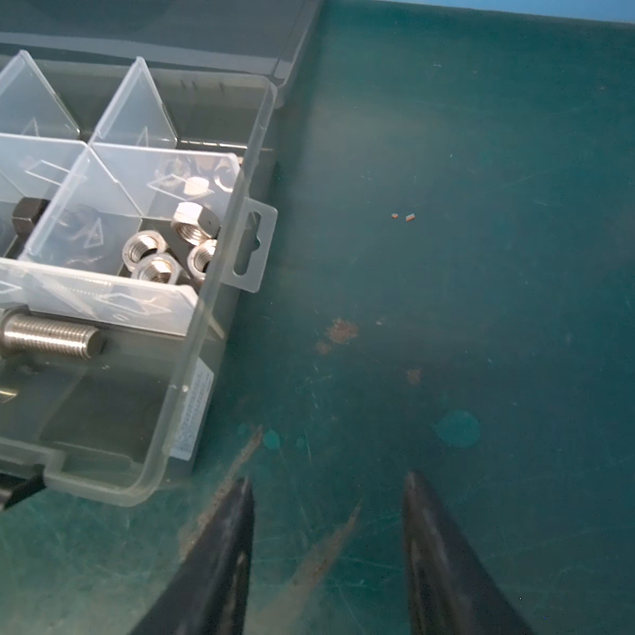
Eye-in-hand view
If the hand keeps moving straight where it points, how far until the fingertips are level with the silver bolt at [9, 332]? In centimeters, please.
9.1cm
Should you shift left or right to be lined up with the silver bolt at [9, 332]?
left
